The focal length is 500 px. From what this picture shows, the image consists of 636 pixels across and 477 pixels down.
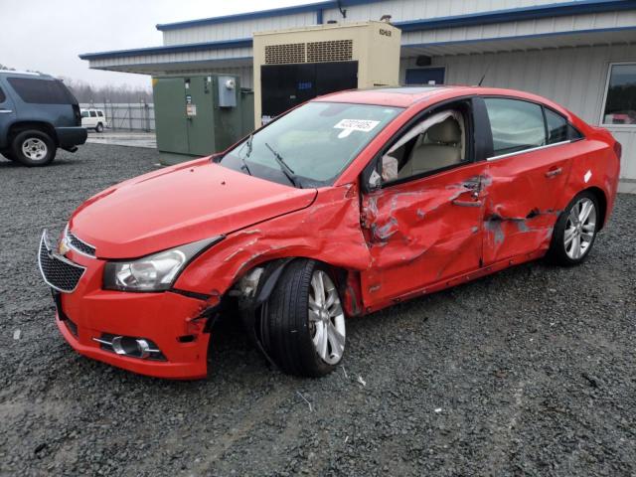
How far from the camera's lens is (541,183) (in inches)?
155

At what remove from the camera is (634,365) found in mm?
3037

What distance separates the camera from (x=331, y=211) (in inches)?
110

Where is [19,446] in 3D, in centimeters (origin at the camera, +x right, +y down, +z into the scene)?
(-134, 93, 225)

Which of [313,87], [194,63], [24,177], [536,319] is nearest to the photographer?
[536,319]

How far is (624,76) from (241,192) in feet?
28.9

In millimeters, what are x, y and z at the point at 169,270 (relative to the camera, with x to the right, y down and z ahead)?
(-702, 153, 2365)

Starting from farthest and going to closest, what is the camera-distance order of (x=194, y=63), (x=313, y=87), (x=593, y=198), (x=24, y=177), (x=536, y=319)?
(x=194, y=63), (x=24, y=177), (x=313, y=87), (x=593, y=198), (x=536, y=319)

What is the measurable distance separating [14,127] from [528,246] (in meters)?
10.4

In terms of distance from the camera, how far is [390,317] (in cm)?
360

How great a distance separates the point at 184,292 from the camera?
2346 millimetres

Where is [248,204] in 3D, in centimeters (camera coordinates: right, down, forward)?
(-37, -18, 265)

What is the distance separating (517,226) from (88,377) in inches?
122

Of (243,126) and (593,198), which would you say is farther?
(243,126)

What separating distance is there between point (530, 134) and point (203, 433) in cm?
329

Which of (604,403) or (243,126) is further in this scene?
(243,126)

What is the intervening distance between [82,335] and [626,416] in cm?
280

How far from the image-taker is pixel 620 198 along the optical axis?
8117 mm

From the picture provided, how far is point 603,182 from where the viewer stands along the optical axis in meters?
4.51

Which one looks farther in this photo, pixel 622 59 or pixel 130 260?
pixel 622 59

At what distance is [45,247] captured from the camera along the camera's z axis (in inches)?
113

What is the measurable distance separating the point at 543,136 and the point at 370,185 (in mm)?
1991

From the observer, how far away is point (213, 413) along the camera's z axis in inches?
98.8
